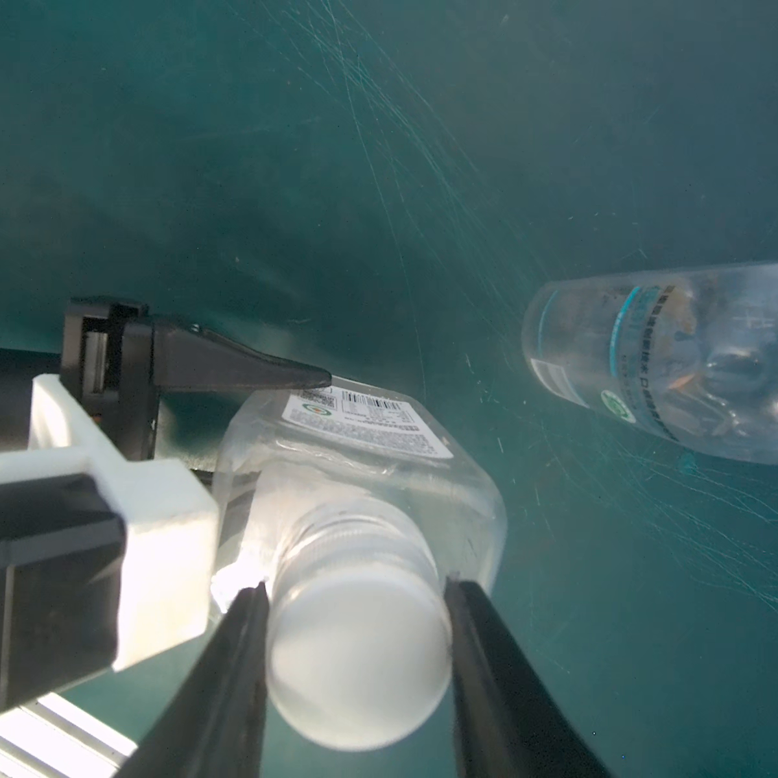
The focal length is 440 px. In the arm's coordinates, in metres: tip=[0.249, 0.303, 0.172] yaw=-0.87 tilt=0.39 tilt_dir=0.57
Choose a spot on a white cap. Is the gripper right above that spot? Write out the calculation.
White cap: pixel (359, 673)
Going straight down, the gripper lands at: (345, 613)
Offset right in the image ≈ 0.003 m
Offset up in the image ≈ -0.005 m
Image right, in the arm's axes = (cos(yaw), sin(yaw)) = (cos(-0.87), sin(-0.87)) = (0.645, -0.764)
Image up, in the arm's axes = (-sin(yaw), cos(yaw)) = (0.764, 0.645)
Move = offset right × image right + offset up × image up = 0.003 × (0.645, -0.764) + (-0.005) × (0.764, 0.645) = (-0.002, -0.006) m
New position = tip + move = (0.249, 0.303) + (-0.002, -0.006) = (0.247, 0.297) m
Distance to move = √((-0.002)² + (-0.006)²) = 0.006 m
Lined up (within 0.02 m)? 0.006 < 0.02, so yes
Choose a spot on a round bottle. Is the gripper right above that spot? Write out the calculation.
Round bottle: pixel (695, 377)
Going straight down, the gripper lands at: (345, 613)
Offset right in the image ≈ 0.120 m
Offset up in the image ≈ 0.043 m
Image right, in the arm's axes = (cos(yaw), sin(yaw)) = (cos(-0.87), sin(-0.87)) = (0.645, -0.764)
Image up, in the arm's axes = (-sin(yaw), cos(yaw)) = (0.764, 0.645)
Move = offset right × image right + offset up × image up = 0.120 × (0.645, -0.764) + 0.043 × (0.764, 0.645) = (0.110, -0.064) m
New position = tip + move = (0.249, 0.303) + (0.110, -0.064) = (0.359, 0.239) m
Distance to move = √(0.110² + (-0.064)²) = 0.127 m
Lined up (within 0.02 m)? 0.127 ≥ 0.02, so no
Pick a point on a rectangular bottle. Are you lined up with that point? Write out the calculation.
Rectangular bottle: pixel (366, 436)
Going straight down, the gripper lands at: (345, 613)
Offset right in the image ≈ 0.010 m
Offset up in the image ≈ 0.024 m
Image right, in the arm's axes = (cos(yaw), sin(yaw)) = (cos(-0.87), sin(-0.87)) = (0.645, -0.764)
Image up, in the arm's axes = (-sin(yaw), cos(yaw)) = (0.764, 0.645)
Move = offset right × image right + offset up × image up = 0.010 × (0.645, -0.764) + 0.024 × (0.764, 0.645) = (0.025, 0.008) m
New position = tip + move = (0.249, 0.303) + (0.025, 0.008) = (0.274, 0.311) m
Distance to move = √(0.025² + 0.008²) = 0.026 m
Lined up (within 0.02 m)? 0.026 ≥ 0.02, so no
